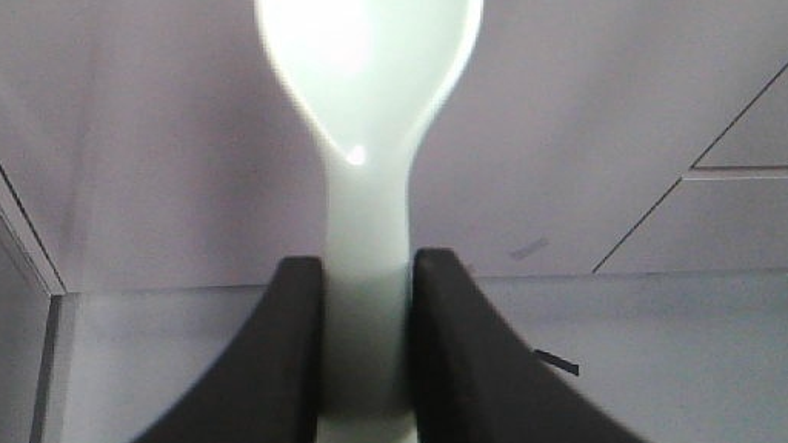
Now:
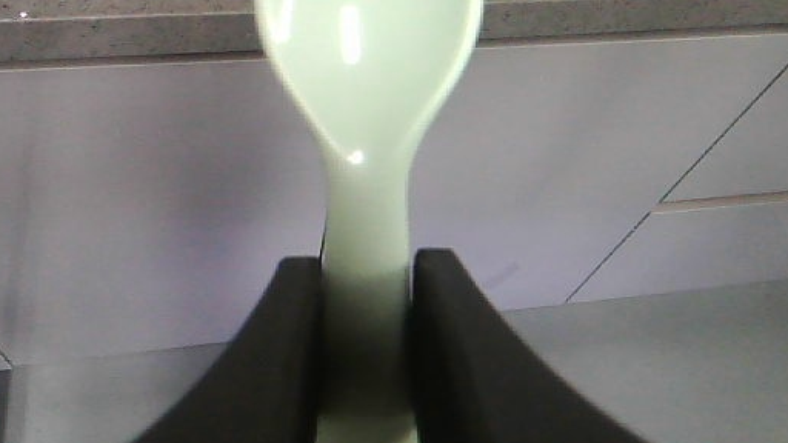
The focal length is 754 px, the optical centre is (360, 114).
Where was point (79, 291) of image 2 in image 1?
[136, 215]
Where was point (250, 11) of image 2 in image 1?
out of view
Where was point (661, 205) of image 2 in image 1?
[692, 170]
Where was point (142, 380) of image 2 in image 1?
[181, 320]
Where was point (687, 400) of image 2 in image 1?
[705, 379]
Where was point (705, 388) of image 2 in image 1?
[724, 369]
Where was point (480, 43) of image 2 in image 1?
out of view
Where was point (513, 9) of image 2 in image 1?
out of view
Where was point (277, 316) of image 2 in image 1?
on the gripper
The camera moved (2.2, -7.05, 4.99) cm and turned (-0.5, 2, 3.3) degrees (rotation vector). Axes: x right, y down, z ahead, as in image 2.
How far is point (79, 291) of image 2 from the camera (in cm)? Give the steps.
In image 1: (136, 215)
Lens distortion: small
Corrected for the turn = (136, 215) rotated by (0.5, -2, -3.3) degrees = (113, 223)
Shift in y = 223 − 291 = -68 px
Pixels from centre = 223 − 114 = 109 px
Depth = (focal length × move down − pixels from centre × move ahead) ÷ shift = (754 × (-7.05) − 109 × 4.99) ÷ (-68) = (-5315.7 − 543.91) ÷ (-68) = -5859.61 ÷ (-68) = 86.2 cm
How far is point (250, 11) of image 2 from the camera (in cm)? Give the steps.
In image 1: out of view, so can't triangulate
Depth ≈ 51.1 cm
